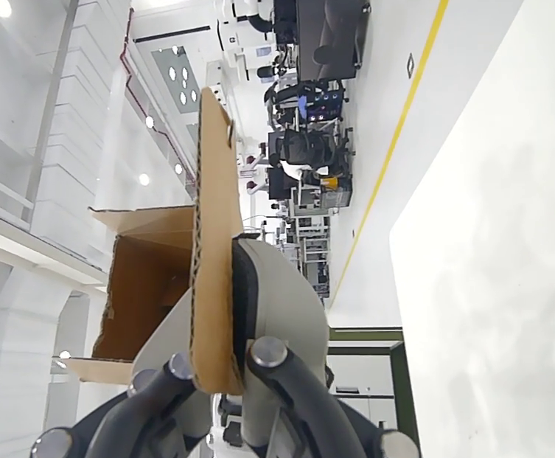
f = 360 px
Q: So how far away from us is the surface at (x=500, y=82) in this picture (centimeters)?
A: Around 34 centimeters.
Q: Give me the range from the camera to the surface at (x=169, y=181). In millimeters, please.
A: Its depth is about 6522 millimeters.
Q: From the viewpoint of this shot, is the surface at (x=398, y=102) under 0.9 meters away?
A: no
